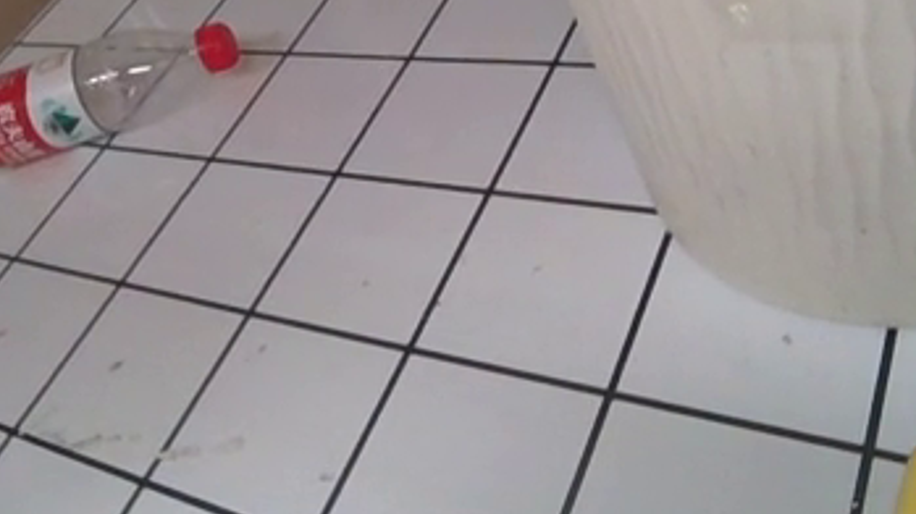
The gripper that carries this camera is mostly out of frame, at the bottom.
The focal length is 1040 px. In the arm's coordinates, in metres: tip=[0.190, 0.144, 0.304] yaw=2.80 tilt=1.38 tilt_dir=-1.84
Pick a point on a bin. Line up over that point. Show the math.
Bin: at (901, 43)
Spot straight below the gripper: below the picture
Error right in the picture ~ 0.111 m
Error up in the picture ~ 0.195 m
Picture right, in the arm's axes = (cos(yaw), sin(yaw)) = (cos(2.80), sin(2.80)) = (-0.942, 0.335)
Picture up, in the arm's axes = (-sin(yaw), cos(yaw)) = (-0.335, -0.942)
Move = error right * picture right + error up * picture up = 0.111 * (-0.942, 0.335) + 0.195 * (-0.335, -0.942) = (-0.170, -0.147) m
Goal = tip + move = (0.190, 0.144) + (-0.170, -0.147) = (0.020, -0.003) m
Distance to move = sqrt((-0.170)**2 + (-0.147)**2) = 0.225 m
Lined up before moving (within 0.02 m)? 0.225 >= 0.02, so no
